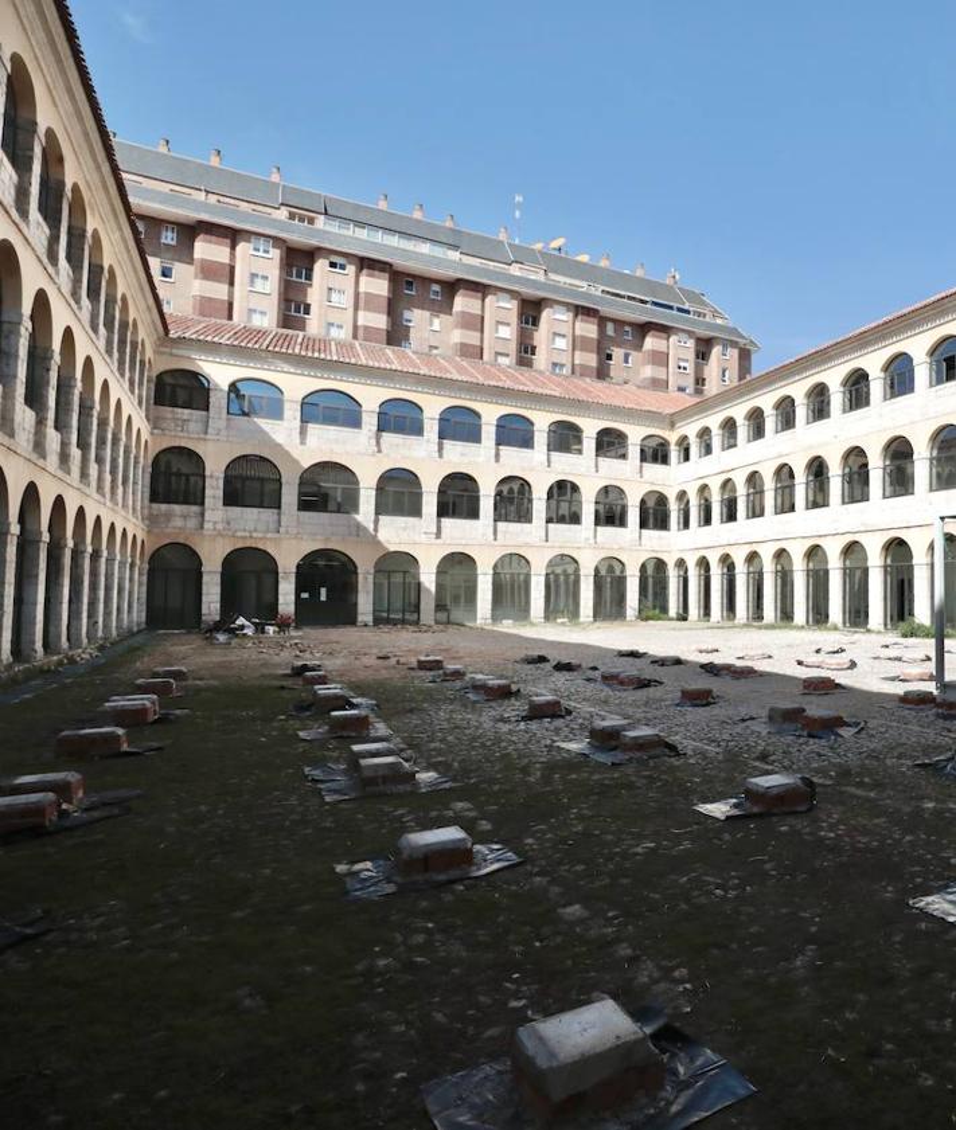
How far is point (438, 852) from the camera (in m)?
3.443
